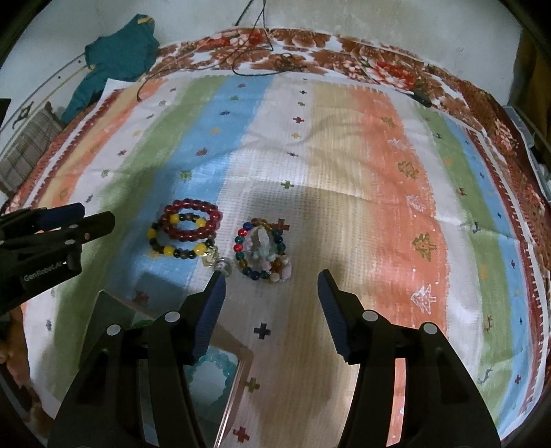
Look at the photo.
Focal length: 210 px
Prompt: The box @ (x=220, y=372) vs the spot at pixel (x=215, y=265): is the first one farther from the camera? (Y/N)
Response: N

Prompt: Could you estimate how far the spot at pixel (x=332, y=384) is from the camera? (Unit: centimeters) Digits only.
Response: 15.0

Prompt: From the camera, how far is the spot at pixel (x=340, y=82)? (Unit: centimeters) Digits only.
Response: 43.6

